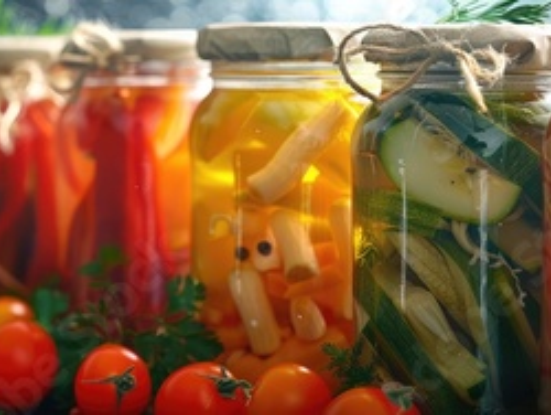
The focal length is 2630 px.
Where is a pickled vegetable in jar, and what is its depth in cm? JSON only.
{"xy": [276, 193], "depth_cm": 115.9}
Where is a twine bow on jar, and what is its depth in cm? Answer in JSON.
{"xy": [426, 60], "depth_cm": 106.5}
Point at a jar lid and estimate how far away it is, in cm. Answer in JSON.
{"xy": [461, 38], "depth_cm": 106.3}
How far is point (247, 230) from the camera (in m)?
1.18
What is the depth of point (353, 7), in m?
1.37
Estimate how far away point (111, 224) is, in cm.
131.7
